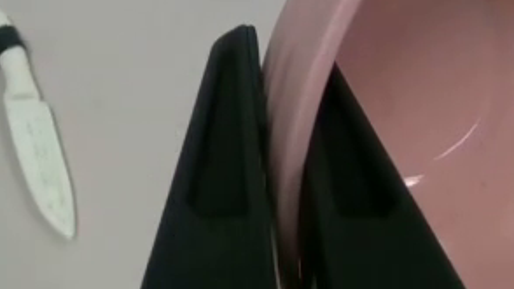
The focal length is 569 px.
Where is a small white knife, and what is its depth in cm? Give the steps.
Location: (35, 132)
Endpoints: (7, 129), (53, 116)
Size in pixels = sqrt((53 - 7)**2 + (129 - 116)**2) = 48 px
True size ~ 2.9 cm
Distance = focal length * true size / size in pixels = 569 * 2.9 / 48 = 34.4 cm
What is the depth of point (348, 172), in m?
0.09
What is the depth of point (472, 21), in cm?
15.3
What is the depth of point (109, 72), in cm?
41.5
